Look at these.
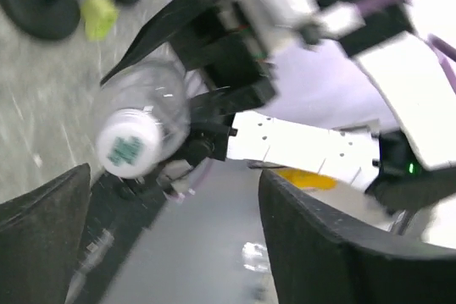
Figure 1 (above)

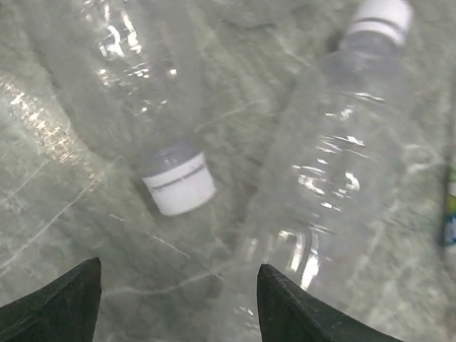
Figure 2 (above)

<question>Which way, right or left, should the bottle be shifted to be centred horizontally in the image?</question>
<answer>right</answer>
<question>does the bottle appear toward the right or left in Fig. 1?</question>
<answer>left</answer>
